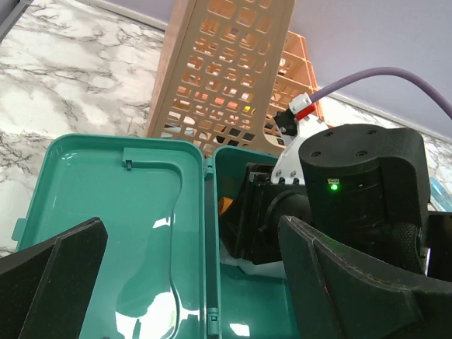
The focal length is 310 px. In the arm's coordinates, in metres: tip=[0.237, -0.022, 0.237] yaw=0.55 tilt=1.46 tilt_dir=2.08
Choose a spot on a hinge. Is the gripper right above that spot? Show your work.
Hinge: at (213, 322)
Where the gripper would land: (143, 292)
Offset right in the picture ~ 0.050 m
Offset up in the picture ~ -0.027 m
Picture right, in the arm's axes = (cos(yaw), sin(yaw)) = (cos(0.55), sin(0.55)) = (0.853, 0.523)
Picture up, in the arm's axes = (-sin(yaw), cos(yaw)) = (-0.523, 0.853)
Move = offset right * picture right + offset up * picture up = 0.050 * (0.853, 0.523) + (-0.027) * (-0.523, 0.853) = (0.057, 0.003) m
Goal = tip + move = (0.237, -0.022) + (0.057, 0.003) = (0.294, -0.019) m
Length of the move = sqrt(0.057**2 + 0.003**2) = 0.057 m
Lined up (within 0.02 m)? 0.057 >= 0.02, so no
